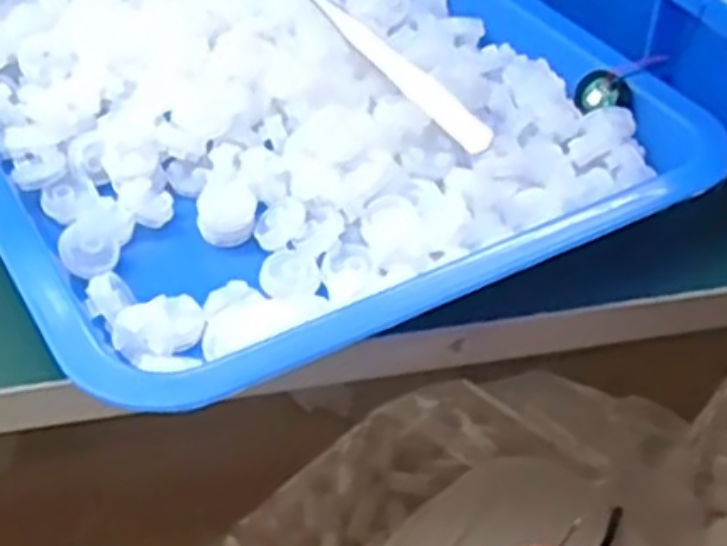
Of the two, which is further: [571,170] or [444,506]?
[444,506]

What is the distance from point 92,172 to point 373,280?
0.125 meters

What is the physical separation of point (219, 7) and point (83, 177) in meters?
0.109

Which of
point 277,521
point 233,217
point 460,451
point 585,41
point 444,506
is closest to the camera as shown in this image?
point 233,217

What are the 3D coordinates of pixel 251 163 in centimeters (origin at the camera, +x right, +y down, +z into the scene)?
(-4.3, -4.2, 39.1)

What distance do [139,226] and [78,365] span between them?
94 millimetres

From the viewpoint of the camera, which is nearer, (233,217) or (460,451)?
(233,217)

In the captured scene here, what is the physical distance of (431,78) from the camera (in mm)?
395

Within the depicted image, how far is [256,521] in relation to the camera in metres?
1.040

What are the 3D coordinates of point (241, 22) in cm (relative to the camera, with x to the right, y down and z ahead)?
(-5.3, -10.9, 44.7)

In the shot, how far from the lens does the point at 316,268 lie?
0.357m

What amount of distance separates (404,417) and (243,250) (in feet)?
2.088

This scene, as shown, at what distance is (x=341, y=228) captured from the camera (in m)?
0.368

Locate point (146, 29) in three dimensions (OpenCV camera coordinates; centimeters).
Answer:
(-9.2, -10.3, 43.4)

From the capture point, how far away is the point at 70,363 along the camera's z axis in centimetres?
29.8

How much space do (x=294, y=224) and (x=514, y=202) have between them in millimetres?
81

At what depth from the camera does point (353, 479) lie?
96.1 centimetres

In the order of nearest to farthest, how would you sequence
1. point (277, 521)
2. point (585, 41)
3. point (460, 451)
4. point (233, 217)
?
point (233, 217)
point (585, 41)
point (460, 451)
point (277, 521)

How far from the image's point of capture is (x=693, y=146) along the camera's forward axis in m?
0.388

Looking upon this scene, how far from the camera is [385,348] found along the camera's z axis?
35.4cm

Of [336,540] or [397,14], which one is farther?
[336,540]

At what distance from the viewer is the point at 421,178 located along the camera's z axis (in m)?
0.379

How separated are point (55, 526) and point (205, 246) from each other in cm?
84.1
